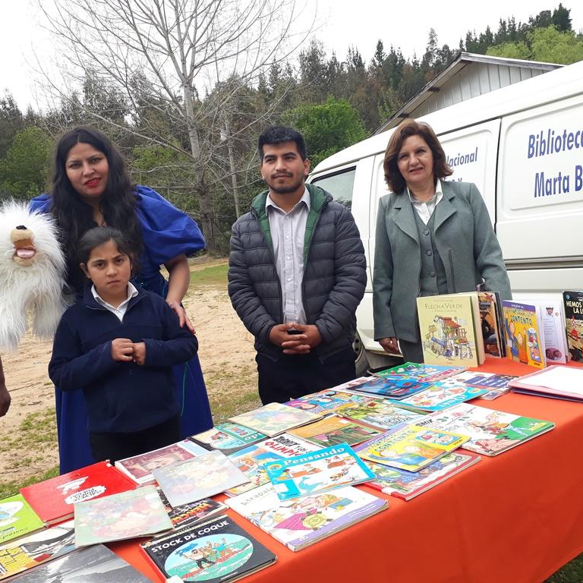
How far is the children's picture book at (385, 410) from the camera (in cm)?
174.0
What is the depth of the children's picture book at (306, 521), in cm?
114.9
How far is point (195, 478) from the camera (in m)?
1.367
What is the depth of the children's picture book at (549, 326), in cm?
213.5
